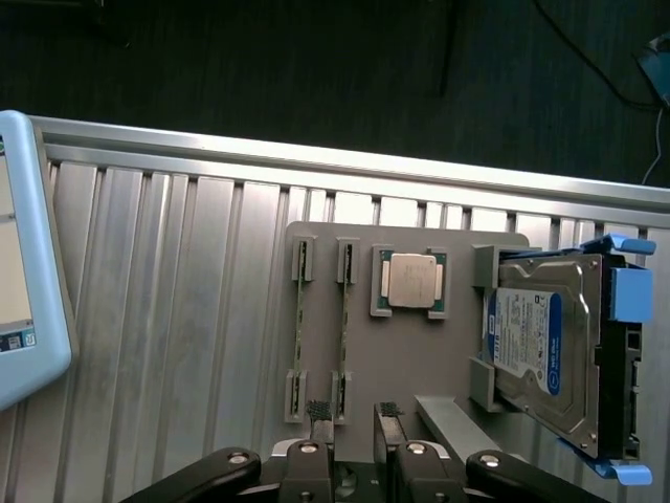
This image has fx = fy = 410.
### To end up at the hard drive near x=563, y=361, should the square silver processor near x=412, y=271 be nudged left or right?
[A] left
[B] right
[B] right

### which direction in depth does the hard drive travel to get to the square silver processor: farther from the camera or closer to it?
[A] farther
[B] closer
[A] farther

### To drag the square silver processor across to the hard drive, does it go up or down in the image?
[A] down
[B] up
[A] down

